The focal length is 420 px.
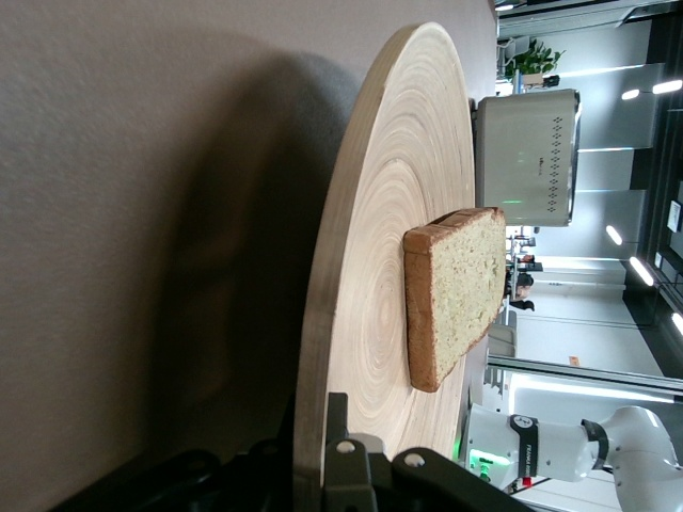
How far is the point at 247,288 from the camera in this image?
152mm

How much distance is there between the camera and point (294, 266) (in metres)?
0.182

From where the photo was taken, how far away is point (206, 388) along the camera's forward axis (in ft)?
0.440

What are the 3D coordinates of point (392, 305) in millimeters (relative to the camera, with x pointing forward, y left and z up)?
(254, -29, -27)

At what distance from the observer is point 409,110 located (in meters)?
0.211

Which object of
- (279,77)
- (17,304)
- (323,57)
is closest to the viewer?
(17,304)

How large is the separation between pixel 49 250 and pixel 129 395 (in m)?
0.043

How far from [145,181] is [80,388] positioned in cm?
5.3

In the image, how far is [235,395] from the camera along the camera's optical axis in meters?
0.148

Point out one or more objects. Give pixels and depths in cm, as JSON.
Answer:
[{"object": "bread", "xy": [453, 293], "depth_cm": 29.0}, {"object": "plate", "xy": [374, 245], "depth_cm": 21.2}]

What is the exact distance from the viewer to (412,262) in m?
0.264

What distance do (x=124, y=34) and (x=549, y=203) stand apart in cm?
77.9

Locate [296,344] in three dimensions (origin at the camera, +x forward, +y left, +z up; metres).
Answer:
(0.187, 0.022, -0.038)

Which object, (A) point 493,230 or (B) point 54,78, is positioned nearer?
(B) point 54,78

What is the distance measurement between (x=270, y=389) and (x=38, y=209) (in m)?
0.110

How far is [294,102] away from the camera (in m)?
0.176

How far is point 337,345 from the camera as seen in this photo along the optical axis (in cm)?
17.4

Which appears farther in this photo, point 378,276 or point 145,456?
point 378,276
